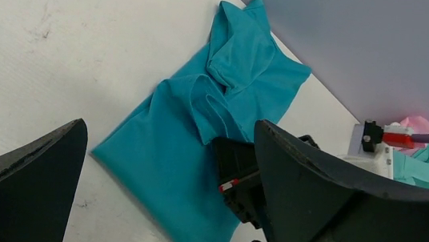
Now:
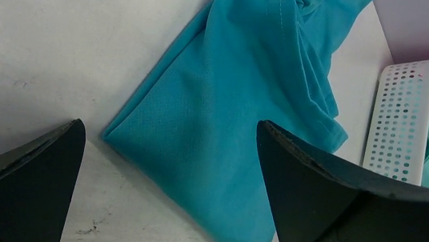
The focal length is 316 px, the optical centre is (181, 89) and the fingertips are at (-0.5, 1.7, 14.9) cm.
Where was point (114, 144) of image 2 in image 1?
[96, 156]
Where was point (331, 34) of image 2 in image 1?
[265, 106]
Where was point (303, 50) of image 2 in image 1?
[216, 112]
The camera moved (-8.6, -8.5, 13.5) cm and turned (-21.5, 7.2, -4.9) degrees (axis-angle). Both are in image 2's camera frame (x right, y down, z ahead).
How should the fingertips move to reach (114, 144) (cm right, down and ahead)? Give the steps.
In image 1: (96, 156)
Lens distortion: small
With the camera's turn undone = (96, 156) rotated by (21.5, -7.2, 4.9) degrees = (51, 27)
Shift in y = 27 − 144 = -117 px
Pixels from centre = 27 − 89 = -62 px
Depth = (focal length × move down − pixels from centre × move ahead) ÷ shift = (316 × (-8.5) − (-62) × 13.5) ÷ (-117) = (-2686 − (-837)) ÷ (-117) = -1849 ÷ (-117) = 15.8 cm
Right of the camera = (x − centre x) × depth ÷ focal length = (114 − 181) × 15.8 ÷ 316 = -3.4 cm
Down from the camera = (y − centre y) × depth ÷ focal length = (144 − 89) × 15.8 ÷ 316 = 2.8 cm
From the fingertips = (right, down, depth) − fingertips = (-3.4, 2.8, 15.8) − (-0.5, 1.7, 14.9) = (-2.9, 1.1, 0.9) cm
Would the fingertips close on that exact spot? maybe
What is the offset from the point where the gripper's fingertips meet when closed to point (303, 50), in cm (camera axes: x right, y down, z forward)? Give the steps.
In image 1: (216, 112)
Lens distortion: small
With the camera's turn undone = (216, 112) rotated by (21.5, -7.2, 4.9) degrees = (179, -8)
Shift in x = 179 − 303 = -124 px
Pixels from centre = 179 − 181 = -2 px
Depth = (focal length × move right − pixels from centre × move ahead) ÷ shift = (316 × (-8.6) − (-2) × 13.5) ÷ (-124) = (-2717.6 − (-27)) ÷ (-124) = -2690.6 ÷ (-124) = 21.7 cm
Right of the camera = (x − centre x) × depth ÷ focal length = (303 − 181) × 21.7 ÷ 316 = 8.4 cm
Down from the camera = (y − centre y) × depth ÷ focal length = (50 − 89) × 21.7 ÷ 316 = -2.7 cm
From the fingertips = (right, down, depth) − fingertips = (8.4, -2.7, 21.7) − (-0.5, 1.7, 14.9) = (8.9, -4.4, 6.8) cm
Would the fingertips close on that exact spot? no
